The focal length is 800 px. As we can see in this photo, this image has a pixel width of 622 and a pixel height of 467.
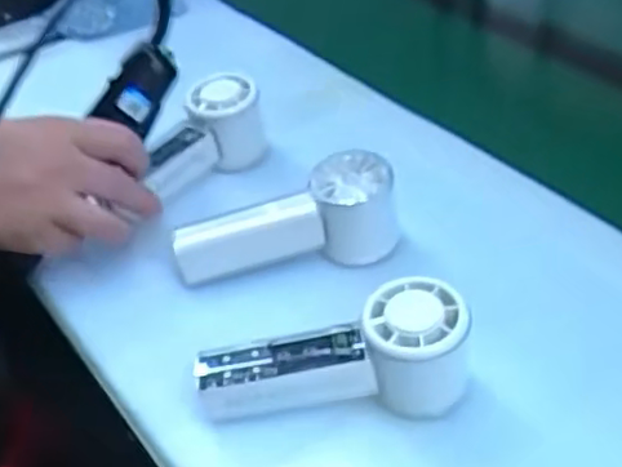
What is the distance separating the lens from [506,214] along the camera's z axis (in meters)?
0.59

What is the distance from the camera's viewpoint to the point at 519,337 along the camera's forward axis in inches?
19.42

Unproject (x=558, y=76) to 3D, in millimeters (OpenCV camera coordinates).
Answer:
(331, -210, 1076)

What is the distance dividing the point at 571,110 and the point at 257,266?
732 millimetres

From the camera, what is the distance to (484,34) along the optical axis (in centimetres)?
103.1

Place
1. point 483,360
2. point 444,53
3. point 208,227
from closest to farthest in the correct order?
point 483,360
point 208,227
point 444,53

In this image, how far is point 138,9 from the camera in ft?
2.61

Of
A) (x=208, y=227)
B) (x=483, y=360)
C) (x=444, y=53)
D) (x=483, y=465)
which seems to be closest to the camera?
(x=483, y=465)

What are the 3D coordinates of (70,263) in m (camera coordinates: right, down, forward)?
(-0.162, 0.020, 0.534)

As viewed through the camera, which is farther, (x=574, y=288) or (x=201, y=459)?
(x=574, y=288)

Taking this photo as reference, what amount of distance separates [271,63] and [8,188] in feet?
1.19

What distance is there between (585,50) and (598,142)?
136mm

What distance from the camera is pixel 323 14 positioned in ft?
3.59

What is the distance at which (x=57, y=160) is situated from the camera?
1.650 feet

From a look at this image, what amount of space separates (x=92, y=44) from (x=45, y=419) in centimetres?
74.5

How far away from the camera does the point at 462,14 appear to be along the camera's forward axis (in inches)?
39.77

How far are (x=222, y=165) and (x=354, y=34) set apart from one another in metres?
0.55

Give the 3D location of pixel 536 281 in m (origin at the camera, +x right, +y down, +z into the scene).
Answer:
(0.147, 0.031, 0.524)

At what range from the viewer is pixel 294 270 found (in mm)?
539

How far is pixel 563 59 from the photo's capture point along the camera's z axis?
41.96 inches

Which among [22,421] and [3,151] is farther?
[22,421]

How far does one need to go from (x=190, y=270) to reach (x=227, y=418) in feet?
0.37

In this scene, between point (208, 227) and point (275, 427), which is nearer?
point (275, 427)
